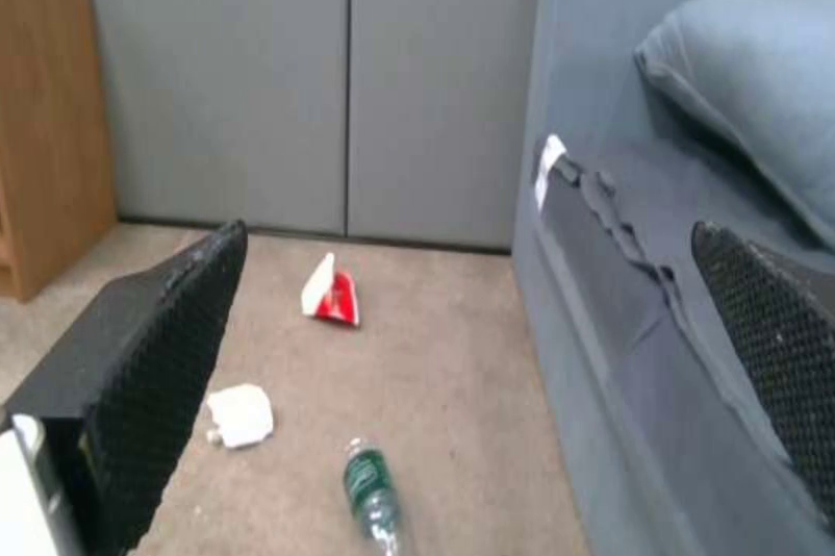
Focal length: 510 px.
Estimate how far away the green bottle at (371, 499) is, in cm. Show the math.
Real span ~ 5.9 cm
Opposite edges: (349, 505), (397, 493)
Span in the image = sqrt((397 - 349)**2 + (505 - 493)**2) = 49 px
Depth = focal length * real span / span in the image = 510 * 5.9 / 49 = 61.4 cm
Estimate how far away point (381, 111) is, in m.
1.16
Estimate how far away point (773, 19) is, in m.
0.63
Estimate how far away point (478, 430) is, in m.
0.76
